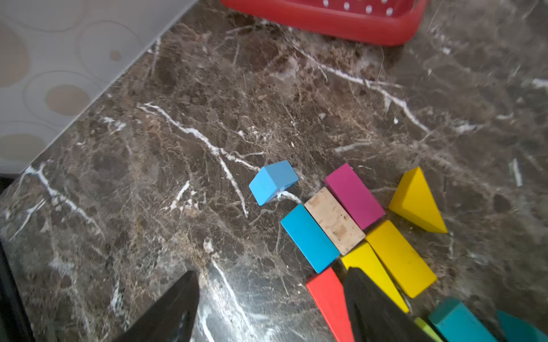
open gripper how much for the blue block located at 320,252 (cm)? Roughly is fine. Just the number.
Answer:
3
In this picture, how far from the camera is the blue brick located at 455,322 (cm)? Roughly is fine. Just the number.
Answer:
16
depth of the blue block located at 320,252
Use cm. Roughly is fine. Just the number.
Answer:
19
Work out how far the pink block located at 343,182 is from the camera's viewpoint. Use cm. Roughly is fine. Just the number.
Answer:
20
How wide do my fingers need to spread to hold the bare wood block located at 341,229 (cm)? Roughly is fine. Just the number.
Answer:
3
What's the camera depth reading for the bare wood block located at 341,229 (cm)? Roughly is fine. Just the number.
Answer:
19
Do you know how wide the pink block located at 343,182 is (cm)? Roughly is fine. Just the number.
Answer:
3
